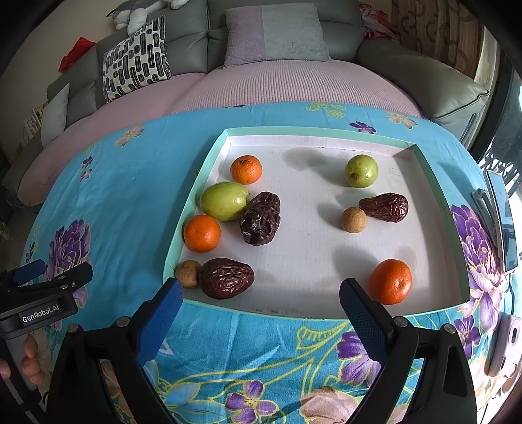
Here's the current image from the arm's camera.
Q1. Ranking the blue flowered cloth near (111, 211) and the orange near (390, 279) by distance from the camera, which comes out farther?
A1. blue flowered cloth

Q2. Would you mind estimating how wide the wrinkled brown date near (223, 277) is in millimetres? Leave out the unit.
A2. 45

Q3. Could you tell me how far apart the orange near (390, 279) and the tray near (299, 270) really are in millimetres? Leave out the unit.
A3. 81

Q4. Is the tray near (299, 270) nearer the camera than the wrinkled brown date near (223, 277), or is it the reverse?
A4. wrinkled brown date

